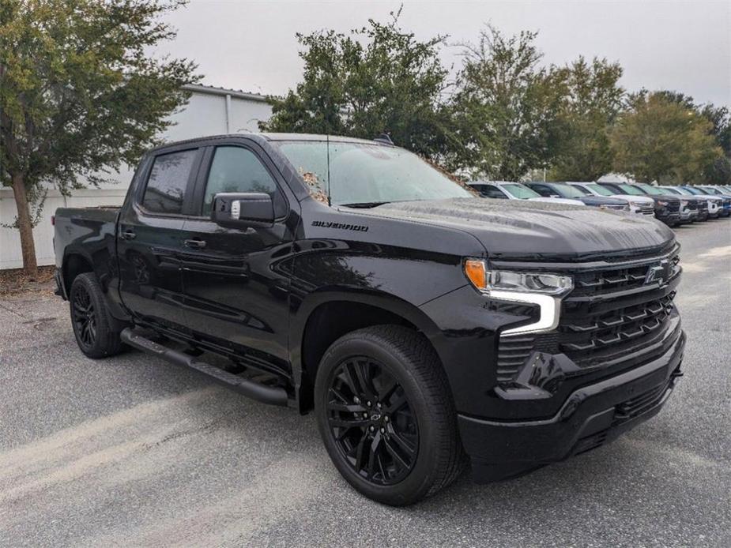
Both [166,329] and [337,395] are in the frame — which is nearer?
[337,395]

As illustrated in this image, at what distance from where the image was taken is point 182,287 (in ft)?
12.6

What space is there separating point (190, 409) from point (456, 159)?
35.4ft

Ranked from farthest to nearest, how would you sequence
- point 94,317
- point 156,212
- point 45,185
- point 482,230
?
point 45,185, point 94,317, point 156,212, point 482,230

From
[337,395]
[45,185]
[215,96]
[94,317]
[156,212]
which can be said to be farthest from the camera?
[215,96]

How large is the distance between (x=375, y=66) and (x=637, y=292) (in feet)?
35.5

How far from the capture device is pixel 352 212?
2902mm

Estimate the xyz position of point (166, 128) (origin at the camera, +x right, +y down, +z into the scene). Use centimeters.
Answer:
(-358, -262, 1038)

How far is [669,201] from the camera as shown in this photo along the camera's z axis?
765 inches

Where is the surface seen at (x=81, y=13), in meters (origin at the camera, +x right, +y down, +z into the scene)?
(-4.22, -3.89, 8.58)

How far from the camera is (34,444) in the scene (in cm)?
357

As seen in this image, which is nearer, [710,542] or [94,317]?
[710,542]

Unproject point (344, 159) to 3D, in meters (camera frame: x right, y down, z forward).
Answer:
(-0.14, -0.74, 3.70)

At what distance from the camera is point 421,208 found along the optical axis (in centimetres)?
312

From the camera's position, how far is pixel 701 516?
2.66 meters

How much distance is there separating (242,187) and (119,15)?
7.24 meters

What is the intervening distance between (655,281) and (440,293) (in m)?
1.10

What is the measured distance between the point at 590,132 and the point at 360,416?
1045 inches

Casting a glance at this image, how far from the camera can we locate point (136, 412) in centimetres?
403

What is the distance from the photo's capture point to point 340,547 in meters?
2.49

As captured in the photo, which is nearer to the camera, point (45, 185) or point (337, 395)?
point (337, 395)

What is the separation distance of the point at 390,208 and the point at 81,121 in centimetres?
799

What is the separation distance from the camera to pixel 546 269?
2328 mm
